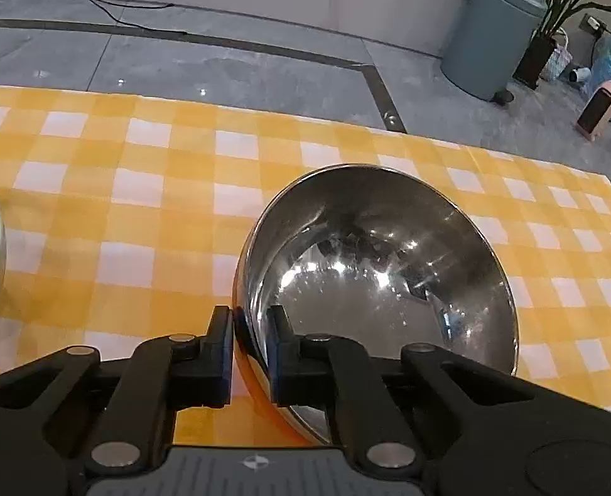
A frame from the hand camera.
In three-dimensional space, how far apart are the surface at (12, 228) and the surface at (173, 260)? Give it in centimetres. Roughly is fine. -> approx 9 cm
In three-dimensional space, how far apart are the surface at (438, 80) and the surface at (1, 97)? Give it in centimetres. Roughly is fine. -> approx 136 cm
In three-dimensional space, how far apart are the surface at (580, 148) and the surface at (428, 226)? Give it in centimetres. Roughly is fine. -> approx 158 cm
